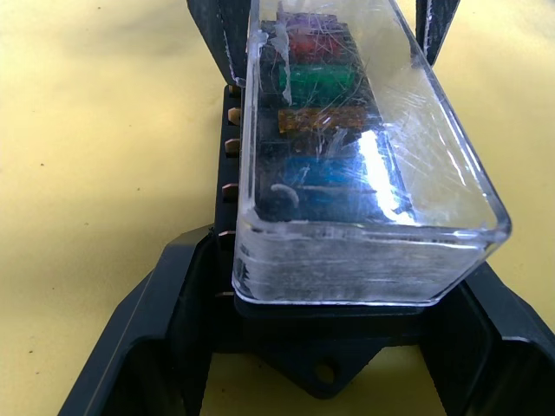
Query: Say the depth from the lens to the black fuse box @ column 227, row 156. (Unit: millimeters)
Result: approximately 94 mm
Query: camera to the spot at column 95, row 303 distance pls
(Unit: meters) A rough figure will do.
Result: approximately 0.09 m
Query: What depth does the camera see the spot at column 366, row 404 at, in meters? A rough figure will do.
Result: approximately 0.08 m
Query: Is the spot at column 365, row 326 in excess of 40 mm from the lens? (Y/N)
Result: Y
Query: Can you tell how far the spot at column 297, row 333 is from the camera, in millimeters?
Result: approximately 72 mm
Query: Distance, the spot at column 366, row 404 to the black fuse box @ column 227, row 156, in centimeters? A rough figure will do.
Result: approximately 7 cm
